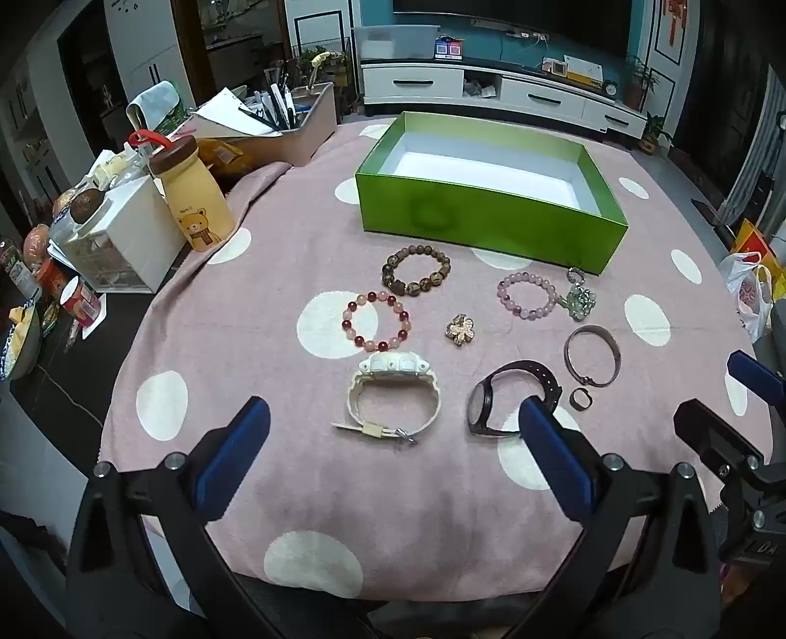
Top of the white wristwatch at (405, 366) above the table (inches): 1.5
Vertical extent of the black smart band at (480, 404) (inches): 1.3
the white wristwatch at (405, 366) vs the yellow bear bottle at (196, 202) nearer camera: white wristwatch
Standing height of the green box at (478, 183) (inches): 2.9
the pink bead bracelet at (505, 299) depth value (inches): 10.3
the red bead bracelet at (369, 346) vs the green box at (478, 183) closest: red bead bracelet
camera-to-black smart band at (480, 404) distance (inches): 8.0
